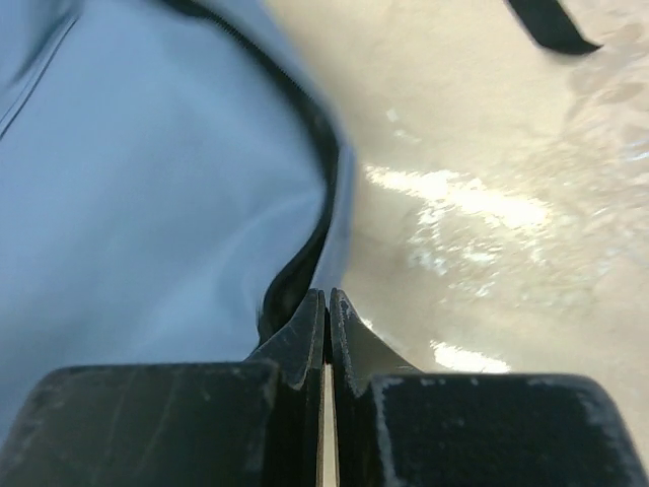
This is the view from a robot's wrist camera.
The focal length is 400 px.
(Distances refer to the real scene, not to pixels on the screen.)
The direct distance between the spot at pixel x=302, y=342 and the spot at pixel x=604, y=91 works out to 11 inches.
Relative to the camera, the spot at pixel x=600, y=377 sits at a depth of 11 inches.
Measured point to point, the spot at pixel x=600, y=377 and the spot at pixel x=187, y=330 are 12 inches apart.
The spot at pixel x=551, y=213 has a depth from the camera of 11 inches.
